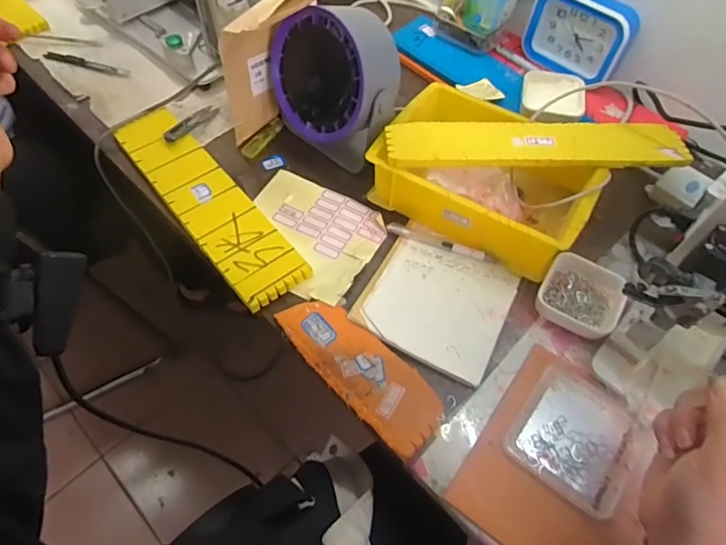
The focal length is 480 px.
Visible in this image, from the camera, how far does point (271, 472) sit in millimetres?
1113

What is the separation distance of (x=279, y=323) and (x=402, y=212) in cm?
20.4

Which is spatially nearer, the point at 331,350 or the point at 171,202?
the point at 331,350

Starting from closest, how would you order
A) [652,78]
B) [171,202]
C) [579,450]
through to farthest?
1. [579,450]
2. [171,202]
3. [652,78]

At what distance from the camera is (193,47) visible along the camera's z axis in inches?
28.70

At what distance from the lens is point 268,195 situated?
615mm

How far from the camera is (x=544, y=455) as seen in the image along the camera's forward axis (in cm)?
44.7

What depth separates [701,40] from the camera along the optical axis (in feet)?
2.00

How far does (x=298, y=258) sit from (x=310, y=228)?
58 mm

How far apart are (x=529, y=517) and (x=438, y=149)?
374mm

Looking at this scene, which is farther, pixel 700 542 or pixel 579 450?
pixel 579 450

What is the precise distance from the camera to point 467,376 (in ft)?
1.60

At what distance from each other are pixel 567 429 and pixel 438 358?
13.7 centimetres

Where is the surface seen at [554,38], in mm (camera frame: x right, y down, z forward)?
(278, -340, 702)

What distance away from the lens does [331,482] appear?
0.52 metres

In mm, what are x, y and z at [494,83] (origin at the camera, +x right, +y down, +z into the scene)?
(188, -269, 690)

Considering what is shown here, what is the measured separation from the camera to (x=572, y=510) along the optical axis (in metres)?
0.42

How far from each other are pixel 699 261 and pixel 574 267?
11.8 centimetres

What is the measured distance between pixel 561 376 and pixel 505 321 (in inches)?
3.04

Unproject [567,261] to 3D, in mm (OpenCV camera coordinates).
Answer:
(230, -12, 544)

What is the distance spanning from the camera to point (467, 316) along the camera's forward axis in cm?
51.9

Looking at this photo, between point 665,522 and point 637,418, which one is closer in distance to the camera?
point 665,522

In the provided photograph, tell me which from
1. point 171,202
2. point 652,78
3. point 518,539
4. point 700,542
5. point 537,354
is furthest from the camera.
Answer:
point 652,78
